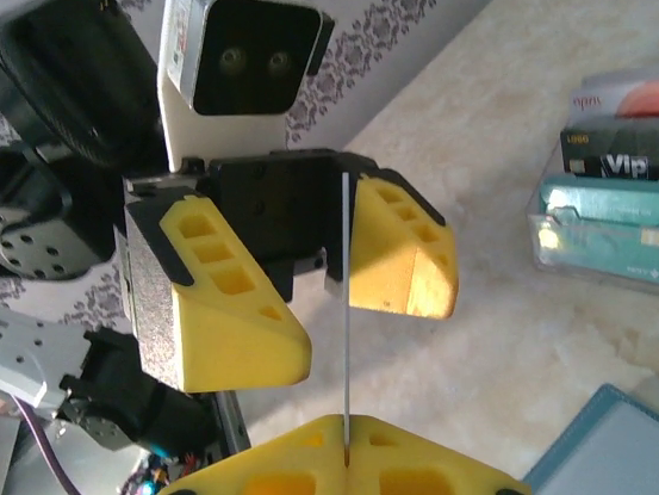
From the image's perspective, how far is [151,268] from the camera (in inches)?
5.20

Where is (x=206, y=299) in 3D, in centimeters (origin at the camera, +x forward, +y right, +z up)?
(12.2, -3.2, -1.4)

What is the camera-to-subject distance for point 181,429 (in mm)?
444

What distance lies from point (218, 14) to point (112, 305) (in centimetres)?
68.7

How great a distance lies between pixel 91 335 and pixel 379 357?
254mm

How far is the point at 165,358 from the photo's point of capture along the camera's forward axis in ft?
0.452

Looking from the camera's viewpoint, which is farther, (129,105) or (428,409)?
(428,409)

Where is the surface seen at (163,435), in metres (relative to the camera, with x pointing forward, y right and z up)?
(0.435, -0.155, -0.177)

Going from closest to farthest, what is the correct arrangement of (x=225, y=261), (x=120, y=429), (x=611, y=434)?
(x=225, y=261), (x=611, y=434), (x=120, y=429)

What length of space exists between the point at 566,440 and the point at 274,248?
199 millimetres

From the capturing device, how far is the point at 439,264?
0.165 m

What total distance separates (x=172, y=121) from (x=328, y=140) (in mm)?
595

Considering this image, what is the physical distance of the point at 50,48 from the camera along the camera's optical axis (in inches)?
7.55

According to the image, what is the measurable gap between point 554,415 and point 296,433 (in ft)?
0.831

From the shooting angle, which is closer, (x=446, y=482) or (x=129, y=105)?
(x=446, y=482)

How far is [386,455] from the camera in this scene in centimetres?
7.2

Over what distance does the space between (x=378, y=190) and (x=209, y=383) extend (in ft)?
0.330

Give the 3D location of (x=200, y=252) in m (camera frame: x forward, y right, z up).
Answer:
(0.137, -0.037, -0.001)

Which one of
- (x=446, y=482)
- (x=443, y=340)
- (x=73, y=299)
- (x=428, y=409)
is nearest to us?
(x=446, y=482)

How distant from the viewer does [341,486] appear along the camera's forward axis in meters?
0.063

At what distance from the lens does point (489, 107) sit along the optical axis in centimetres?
52.7

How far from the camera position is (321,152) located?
0.210 metres

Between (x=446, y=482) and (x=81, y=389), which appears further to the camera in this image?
(x=81, y=389)
